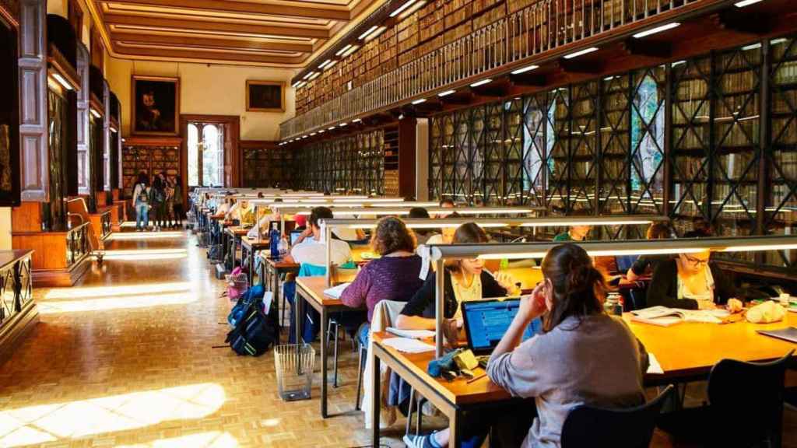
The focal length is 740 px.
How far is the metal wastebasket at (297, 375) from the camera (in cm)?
485.2
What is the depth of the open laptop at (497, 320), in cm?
295.5
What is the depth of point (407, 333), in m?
3.295
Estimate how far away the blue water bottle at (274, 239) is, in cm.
672.7
